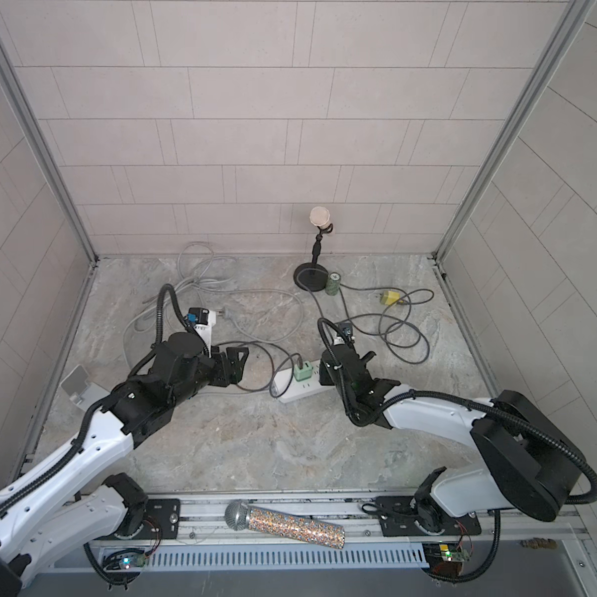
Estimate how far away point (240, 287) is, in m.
1.131
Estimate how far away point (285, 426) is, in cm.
86.2
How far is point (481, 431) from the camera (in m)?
0.469
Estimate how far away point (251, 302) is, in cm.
109.4
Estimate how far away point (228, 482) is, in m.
0.785
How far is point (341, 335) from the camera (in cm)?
77.4
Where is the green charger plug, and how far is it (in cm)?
(306, 372), 87.3 cm
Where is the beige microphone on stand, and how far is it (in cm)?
(311, 276), 114.0 cm
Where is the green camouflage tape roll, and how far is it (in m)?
(333, 282), 1.070 m
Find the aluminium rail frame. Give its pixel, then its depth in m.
(335, 531), 0.698 m
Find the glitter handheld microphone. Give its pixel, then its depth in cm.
(239, 515), 70.3 cm
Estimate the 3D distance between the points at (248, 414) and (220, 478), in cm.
15.1
